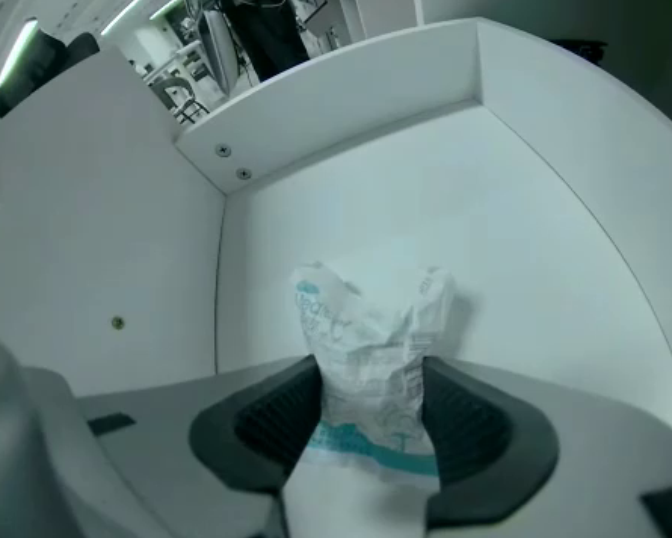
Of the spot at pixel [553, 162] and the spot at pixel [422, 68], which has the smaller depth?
spot at pixel [553, 162]

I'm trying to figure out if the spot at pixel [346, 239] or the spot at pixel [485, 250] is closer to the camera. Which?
spot at pixel [485, 250]

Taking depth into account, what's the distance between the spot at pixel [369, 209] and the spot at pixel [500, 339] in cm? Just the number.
13.1

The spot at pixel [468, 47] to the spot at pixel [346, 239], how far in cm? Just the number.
20.8

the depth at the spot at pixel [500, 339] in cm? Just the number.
11.5

